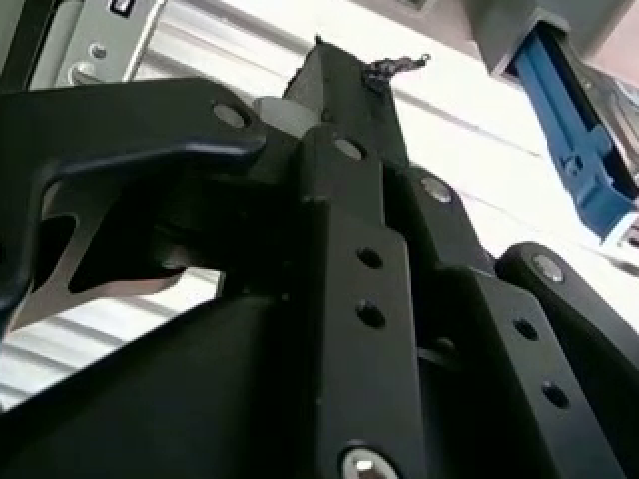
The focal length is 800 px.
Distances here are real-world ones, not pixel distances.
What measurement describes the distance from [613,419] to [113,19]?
14.8cm

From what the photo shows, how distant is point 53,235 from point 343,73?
2.88 inches

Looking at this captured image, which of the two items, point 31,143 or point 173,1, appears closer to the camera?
point 31,143

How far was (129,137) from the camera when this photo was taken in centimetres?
9.7

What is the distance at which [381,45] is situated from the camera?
0.38 m

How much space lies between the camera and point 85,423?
0.220 ft

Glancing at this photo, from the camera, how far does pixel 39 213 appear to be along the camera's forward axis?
3.20 inches

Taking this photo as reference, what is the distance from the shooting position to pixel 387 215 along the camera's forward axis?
0.404 ft

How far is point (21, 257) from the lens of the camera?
7.5 cm

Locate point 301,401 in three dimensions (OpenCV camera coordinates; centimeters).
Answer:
(-0.2, 1.4, 7.2)

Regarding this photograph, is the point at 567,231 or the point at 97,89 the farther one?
the point at 567,231

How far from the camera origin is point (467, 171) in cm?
43.2

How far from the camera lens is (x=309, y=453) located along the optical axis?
0.07m

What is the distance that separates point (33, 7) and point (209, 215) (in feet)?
0.39

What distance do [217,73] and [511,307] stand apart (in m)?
0.32

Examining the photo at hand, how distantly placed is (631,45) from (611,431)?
157 mm

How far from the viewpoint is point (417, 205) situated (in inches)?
4.72

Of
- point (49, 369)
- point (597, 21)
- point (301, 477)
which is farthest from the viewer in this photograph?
point (49, 369)

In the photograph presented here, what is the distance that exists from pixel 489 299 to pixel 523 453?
0.075ft

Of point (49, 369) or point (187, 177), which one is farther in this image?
point (49, 369)

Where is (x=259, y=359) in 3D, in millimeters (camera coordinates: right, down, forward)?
(-6, 12, 84)

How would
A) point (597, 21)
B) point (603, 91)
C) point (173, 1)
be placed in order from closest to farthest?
point (597, 21)
point (603, 91)
point (173, 1)

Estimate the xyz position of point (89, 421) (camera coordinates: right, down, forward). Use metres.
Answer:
(-0.019, 0.015, 0.067)
